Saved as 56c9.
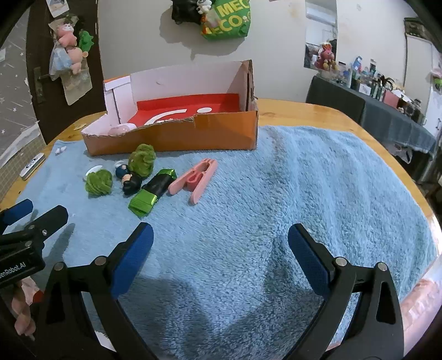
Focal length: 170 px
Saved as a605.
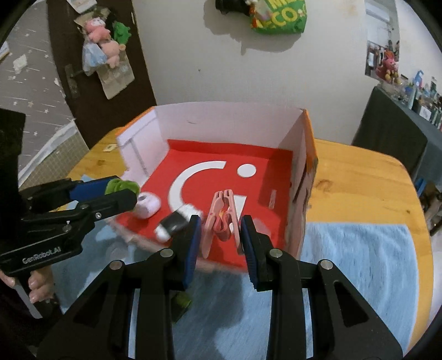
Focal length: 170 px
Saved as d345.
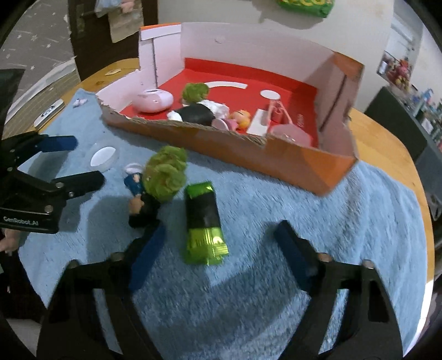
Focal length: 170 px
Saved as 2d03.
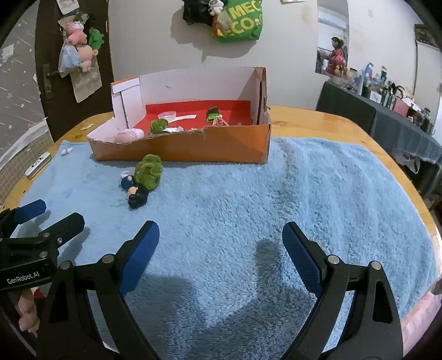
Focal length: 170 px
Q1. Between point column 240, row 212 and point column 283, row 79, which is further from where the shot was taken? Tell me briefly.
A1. Point column 283, row 79 is the farther one.

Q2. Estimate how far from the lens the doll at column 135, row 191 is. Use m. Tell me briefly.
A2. The depth is 0.159 meters.

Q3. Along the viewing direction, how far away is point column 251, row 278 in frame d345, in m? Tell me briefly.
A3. It's about 0.099 meters away.

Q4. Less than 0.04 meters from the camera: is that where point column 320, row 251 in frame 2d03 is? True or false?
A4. false

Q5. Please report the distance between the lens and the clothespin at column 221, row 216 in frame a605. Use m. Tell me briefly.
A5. About 0.120 meters.

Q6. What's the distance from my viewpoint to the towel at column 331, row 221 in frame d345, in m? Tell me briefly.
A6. It's roughly 0.123 meters from the lens.

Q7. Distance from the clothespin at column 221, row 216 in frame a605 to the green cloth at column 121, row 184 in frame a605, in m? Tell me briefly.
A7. I'd say 0.091 meters.

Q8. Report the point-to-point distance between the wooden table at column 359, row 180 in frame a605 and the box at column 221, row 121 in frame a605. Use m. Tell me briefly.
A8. approx 0.287 meters

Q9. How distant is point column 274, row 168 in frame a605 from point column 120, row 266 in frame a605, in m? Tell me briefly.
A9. The distance is about 0.268 meters.

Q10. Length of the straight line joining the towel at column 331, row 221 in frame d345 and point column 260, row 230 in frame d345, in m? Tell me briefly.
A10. About 0.069 meters.

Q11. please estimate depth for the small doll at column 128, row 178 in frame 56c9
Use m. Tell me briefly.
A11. The small doll at column 128, row 178 in frame 56c9 sits about 0.161 meters away.

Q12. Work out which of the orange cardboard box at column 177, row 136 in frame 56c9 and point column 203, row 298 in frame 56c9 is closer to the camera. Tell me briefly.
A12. Point column 203, row 298 in frame 56c9, it seems.

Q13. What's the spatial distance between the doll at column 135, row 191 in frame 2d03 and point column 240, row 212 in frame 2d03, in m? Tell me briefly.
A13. Around 0.107 meters.

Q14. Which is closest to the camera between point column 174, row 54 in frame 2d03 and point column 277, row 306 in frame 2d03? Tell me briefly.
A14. That would be point column 277, row 306 in frame 2d03.

